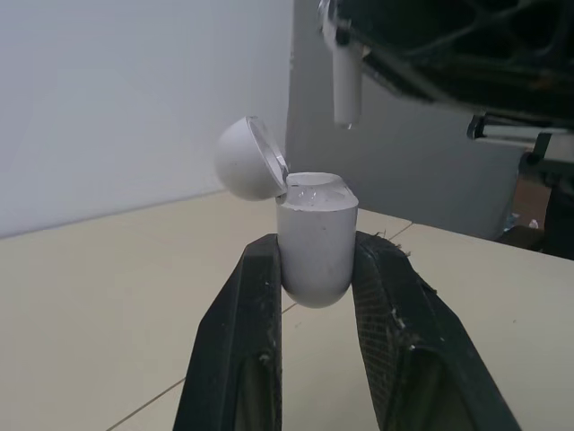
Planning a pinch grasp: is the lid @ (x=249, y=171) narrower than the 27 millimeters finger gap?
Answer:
yep
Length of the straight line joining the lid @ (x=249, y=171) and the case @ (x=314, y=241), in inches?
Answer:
roughly 0.9 inches
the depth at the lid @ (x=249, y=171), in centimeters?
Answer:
roughly 8.0 centimeters
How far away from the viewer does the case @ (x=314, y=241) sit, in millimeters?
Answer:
roughly 81 millimeters
